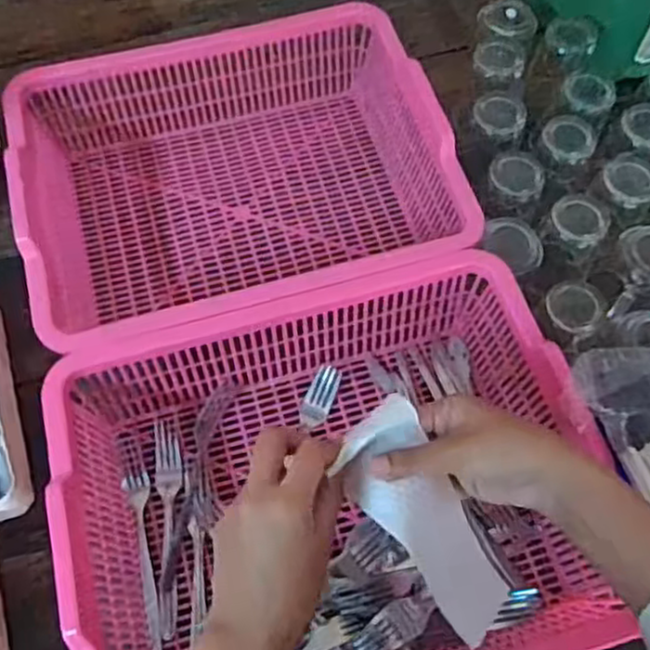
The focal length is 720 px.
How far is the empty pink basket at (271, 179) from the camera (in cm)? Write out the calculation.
Endpoints: (11, 225), (443, 110)
Real size ≈ 44.1 cm
Size in pixels = sqrt((443 - 11)^2 + (225 - 110)^2) = 447 px
Depth = focal length * real size / size in pixels = 720 * 44.1 / 447 = 71.0 cm
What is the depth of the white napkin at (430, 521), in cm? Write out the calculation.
Endpoints: (348, 431), (499, 616)
Real size ≈ 14.3 cm
Size in pixels = sqrt((499 - 348)^2 + (616 - 431)^2) = 239 px
Depth = focal length * real size / size in pixels = 720 * 14.3 / 239 = 43.1 cm
